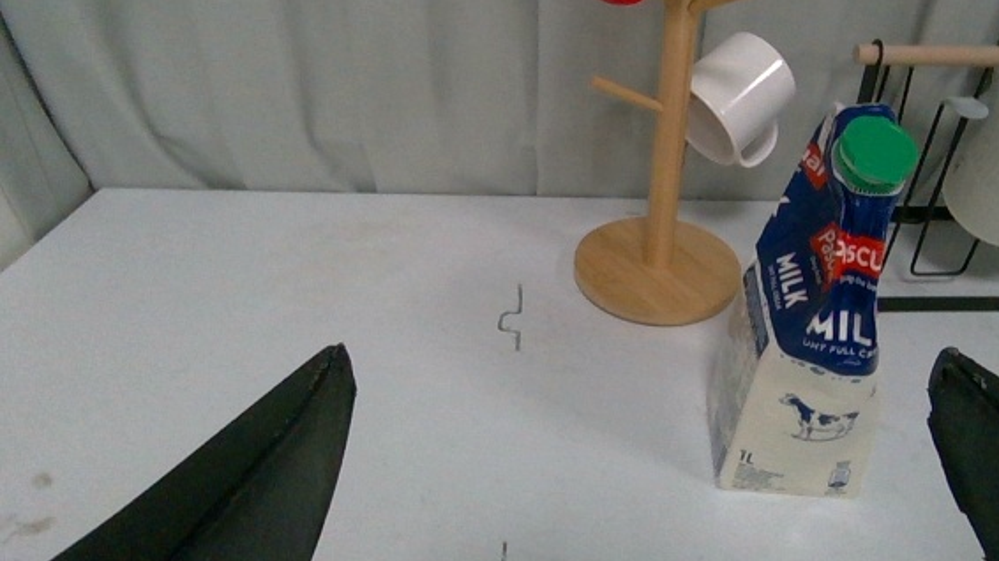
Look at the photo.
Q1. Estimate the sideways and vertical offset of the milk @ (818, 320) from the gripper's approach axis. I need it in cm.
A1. 10.0 cm right, 12.4 cm down

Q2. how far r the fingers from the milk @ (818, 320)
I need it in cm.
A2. 22.5 cm

